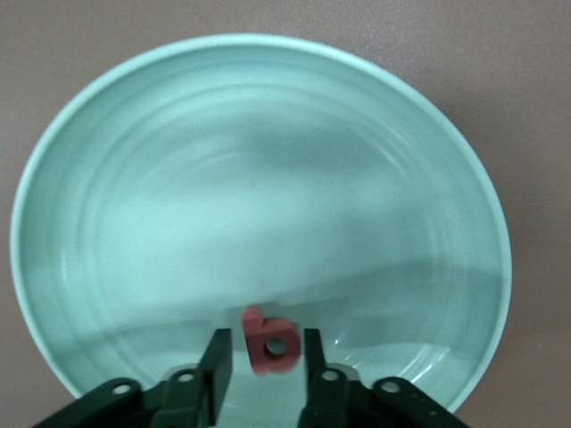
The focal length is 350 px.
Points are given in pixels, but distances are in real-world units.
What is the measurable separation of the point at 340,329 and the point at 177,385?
78mm

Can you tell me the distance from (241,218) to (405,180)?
0.225ft

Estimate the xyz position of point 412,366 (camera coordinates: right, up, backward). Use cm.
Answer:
(5.7, -6.8, -15.7)

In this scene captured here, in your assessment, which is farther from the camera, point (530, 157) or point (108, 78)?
point (530, 157)

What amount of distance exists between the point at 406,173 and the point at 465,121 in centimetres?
3.2

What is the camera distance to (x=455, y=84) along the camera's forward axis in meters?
0.131

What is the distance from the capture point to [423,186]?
0.436 ft

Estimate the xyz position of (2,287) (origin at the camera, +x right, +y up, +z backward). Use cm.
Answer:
(-14.1, -3.4, -16.9)

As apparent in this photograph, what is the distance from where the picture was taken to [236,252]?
152mm

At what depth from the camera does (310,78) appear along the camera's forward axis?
0.119m

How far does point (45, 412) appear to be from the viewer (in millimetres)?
193

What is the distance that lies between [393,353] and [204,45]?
0.149m

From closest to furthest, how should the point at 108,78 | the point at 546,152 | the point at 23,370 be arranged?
the point at 108,78 → the point at 546,152 → the point at 23,370

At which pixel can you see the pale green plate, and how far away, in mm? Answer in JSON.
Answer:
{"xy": [108, 143], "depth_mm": 132}

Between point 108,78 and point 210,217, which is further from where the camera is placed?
point 210,217

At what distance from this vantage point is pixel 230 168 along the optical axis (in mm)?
141

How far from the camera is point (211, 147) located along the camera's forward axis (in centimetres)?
13.8

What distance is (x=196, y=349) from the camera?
16.7cm
